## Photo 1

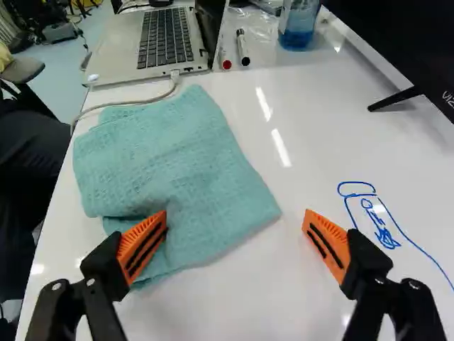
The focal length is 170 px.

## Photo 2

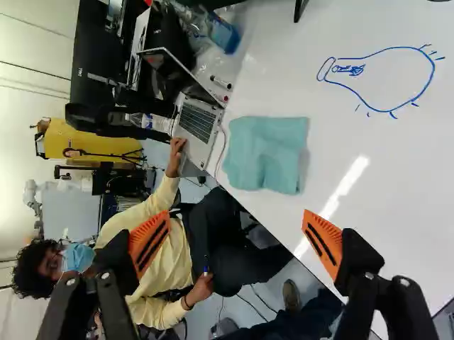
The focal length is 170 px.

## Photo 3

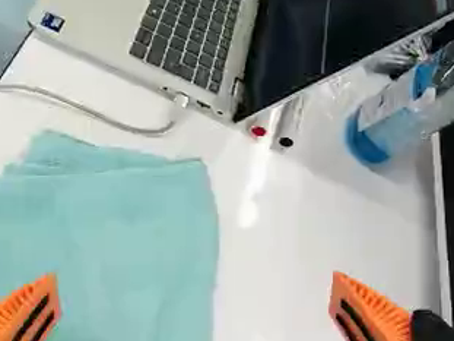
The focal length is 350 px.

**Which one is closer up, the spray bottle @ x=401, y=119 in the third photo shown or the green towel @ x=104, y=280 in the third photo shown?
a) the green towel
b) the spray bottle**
a) the green towel

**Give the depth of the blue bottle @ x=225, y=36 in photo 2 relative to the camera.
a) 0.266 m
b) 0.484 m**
b) 0.484 m

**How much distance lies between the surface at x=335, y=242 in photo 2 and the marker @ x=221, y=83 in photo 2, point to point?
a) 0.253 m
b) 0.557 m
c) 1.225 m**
b) 0.557 m

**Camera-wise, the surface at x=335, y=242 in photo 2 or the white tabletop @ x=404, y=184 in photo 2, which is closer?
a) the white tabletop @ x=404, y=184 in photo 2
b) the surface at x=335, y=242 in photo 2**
b) the surface at x=335, y=242 in photo 2

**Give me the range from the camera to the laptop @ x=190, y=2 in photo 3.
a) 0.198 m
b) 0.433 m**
b) 0.433 m

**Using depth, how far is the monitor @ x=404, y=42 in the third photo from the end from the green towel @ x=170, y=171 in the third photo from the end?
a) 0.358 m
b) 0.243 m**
a) 0.358 m

